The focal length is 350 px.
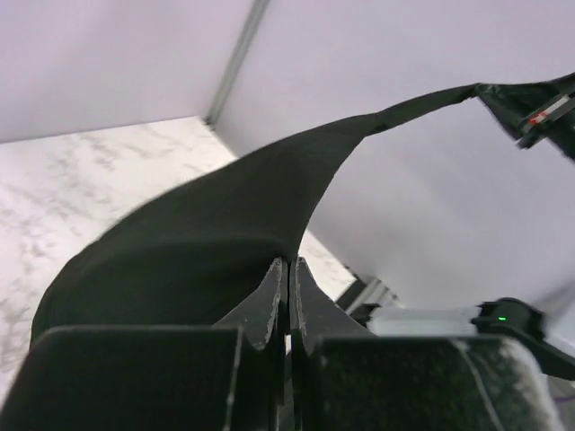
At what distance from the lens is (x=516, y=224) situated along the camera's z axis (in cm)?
78.3

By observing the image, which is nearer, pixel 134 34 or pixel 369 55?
pixel 134 34

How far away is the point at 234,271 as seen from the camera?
187 mm

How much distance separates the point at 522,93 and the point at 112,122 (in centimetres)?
88.7

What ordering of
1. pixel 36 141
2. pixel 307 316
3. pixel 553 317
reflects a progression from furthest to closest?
pixel 36 141
pixel 553 317
pixel 307 316

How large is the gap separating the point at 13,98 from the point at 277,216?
2.482 feet

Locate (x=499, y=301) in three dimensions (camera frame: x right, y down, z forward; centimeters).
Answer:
(33.4, 13.6, 56.2)

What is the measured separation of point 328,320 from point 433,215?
2.843ft

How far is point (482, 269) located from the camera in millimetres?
858

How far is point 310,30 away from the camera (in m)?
0.892

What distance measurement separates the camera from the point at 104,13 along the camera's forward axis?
2.240ft

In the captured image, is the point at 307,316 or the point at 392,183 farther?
the point at 392,183

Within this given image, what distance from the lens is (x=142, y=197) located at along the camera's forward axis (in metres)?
0.795

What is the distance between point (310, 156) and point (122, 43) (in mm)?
744

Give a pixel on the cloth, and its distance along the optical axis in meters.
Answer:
(197, 242), 0.184 meters

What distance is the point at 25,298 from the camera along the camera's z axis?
21.77 inches

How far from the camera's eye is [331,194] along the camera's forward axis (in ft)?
3.330

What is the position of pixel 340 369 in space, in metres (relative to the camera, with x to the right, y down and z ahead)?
(0.004, 0.014, 0.032)
